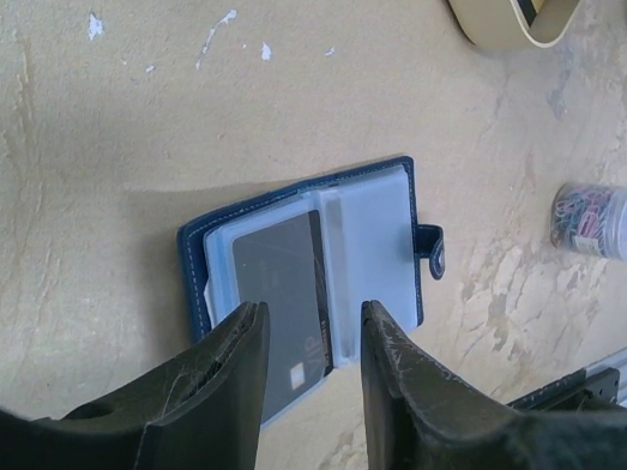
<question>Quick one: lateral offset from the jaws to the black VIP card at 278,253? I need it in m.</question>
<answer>0.019 meters left</answer>
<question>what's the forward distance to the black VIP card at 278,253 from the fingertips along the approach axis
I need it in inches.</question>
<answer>2.4 inches</answer>
